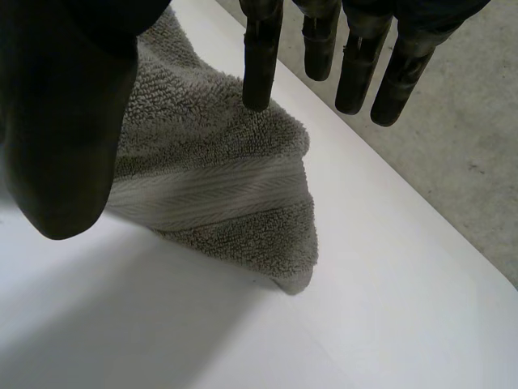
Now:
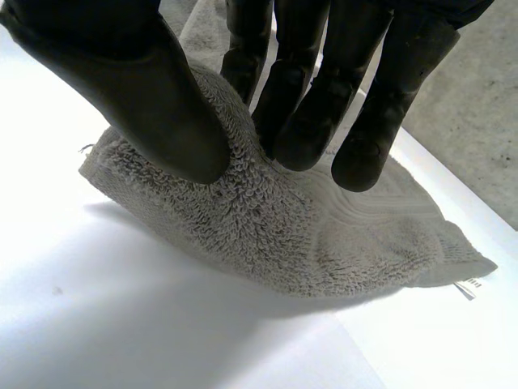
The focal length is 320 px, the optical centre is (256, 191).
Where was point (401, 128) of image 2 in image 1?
[304, 85]
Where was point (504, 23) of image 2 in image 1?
out of view
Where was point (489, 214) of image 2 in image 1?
[372, 155]
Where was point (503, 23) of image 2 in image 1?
out of view
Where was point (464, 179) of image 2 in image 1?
[355, 128]
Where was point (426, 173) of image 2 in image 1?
[321, 125]
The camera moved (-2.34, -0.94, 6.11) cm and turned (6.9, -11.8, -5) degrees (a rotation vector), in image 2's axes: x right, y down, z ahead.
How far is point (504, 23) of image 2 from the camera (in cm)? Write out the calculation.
Same point in image 1: out of view, so can't triangulate
Estimated depth: about 53.5 cm
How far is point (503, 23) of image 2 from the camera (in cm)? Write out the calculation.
Same point in image 1: out of view, so can't triangulate
Estimated depth: about 53.7 cm
